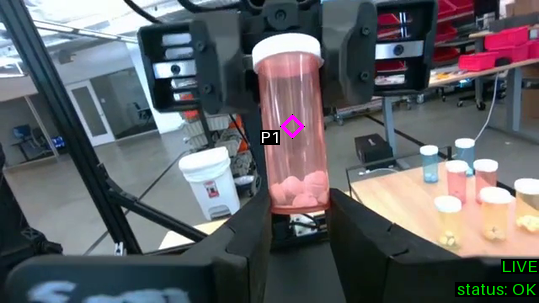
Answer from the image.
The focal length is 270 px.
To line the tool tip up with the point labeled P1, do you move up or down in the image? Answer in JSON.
{"answer": "up"}
